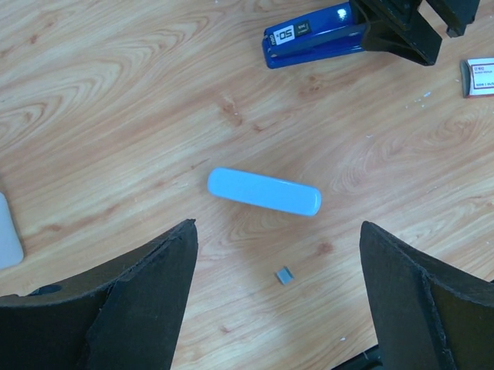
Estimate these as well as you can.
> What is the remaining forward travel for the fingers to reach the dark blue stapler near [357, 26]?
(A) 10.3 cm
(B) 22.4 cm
B
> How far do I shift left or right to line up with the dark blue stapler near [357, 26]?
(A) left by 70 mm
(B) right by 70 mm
B
